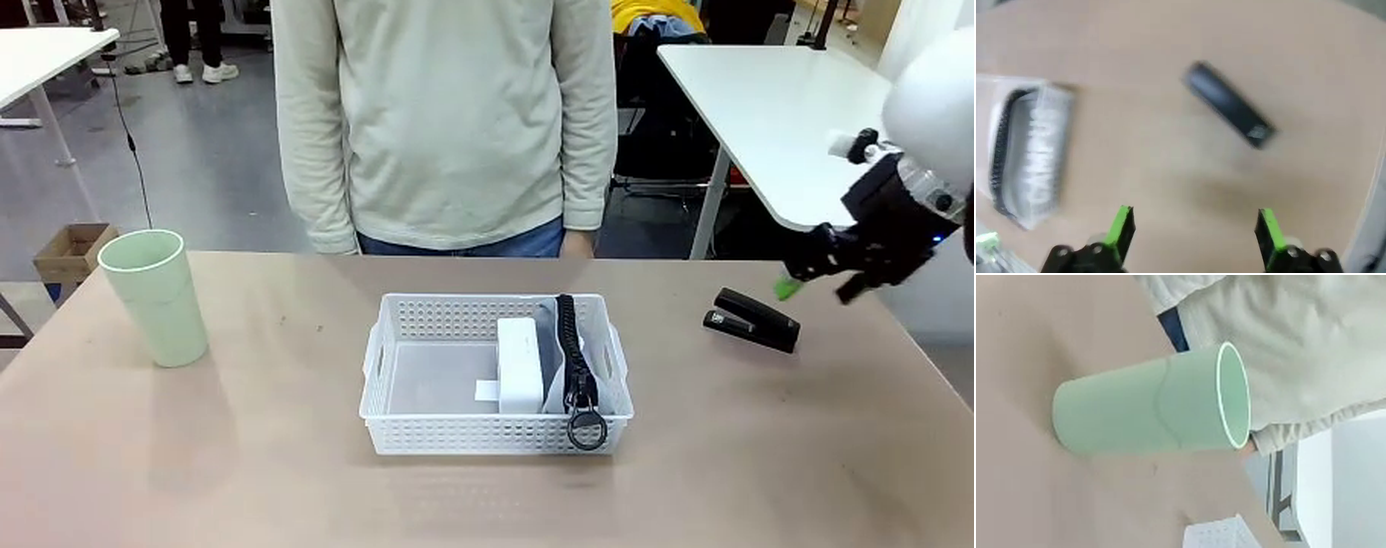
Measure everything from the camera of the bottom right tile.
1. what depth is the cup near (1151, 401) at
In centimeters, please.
45.6
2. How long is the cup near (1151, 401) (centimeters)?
17.4
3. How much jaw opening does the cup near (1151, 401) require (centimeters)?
7.5
